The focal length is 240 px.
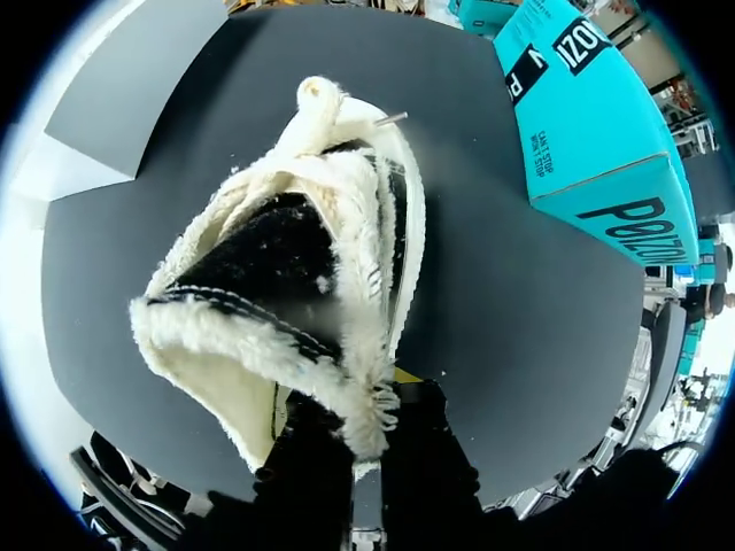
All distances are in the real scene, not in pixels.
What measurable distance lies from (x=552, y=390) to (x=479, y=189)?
23.6 cm

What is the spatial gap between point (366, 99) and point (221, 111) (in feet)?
0.450

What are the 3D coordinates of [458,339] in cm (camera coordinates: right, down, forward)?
(7.1, 5.3, 17.8)

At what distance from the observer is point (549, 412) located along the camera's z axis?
193 millimetres

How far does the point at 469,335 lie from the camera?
0.179m

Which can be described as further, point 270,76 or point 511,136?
point 511,136

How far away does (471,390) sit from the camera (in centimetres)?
17.9

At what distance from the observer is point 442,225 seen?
0.584 feet

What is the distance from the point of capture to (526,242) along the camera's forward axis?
7.40 inches

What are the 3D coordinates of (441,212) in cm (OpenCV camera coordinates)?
(5.6, -4.6, 17.8)

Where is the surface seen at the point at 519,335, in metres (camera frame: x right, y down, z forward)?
(0.137, 0.058, 0.185)

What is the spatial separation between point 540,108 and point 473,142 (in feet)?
0.292

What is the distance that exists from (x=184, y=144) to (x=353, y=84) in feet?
0.549

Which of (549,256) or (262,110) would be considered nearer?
(262,110)

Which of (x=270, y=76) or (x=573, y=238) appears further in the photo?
(x=573, y=238)

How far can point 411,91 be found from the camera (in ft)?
0.586

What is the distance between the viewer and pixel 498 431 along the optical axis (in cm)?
18.3

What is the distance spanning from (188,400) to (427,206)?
0.265 meters

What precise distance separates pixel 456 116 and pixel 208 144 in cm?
22.7

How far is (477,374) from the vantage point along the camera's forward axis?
7.07 inches

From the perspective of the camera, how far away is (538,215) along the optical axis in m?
0.191
